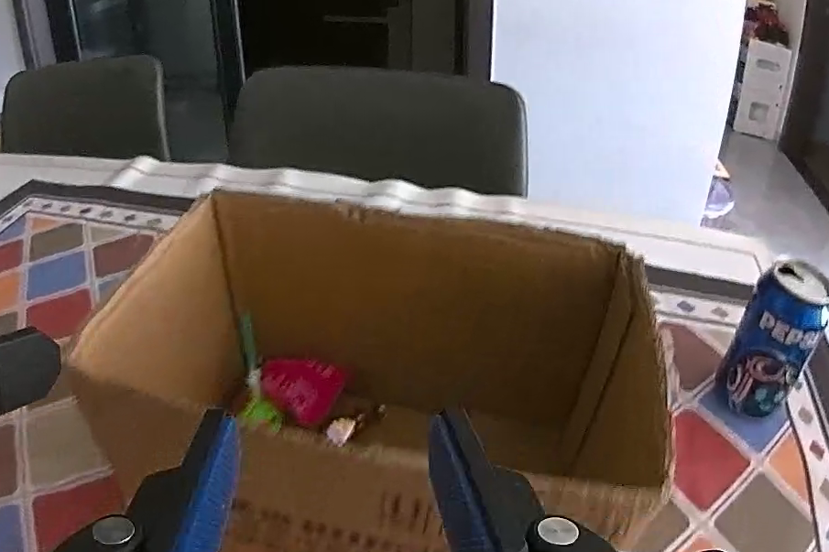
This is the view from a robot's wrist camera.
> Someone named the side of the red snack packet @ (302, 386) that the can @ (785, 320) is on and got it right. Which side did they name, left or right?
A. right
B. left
A. right
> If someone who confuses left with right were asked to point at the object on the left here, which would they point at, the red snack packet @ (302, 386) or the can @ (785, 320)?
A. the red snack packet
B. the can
B. the can
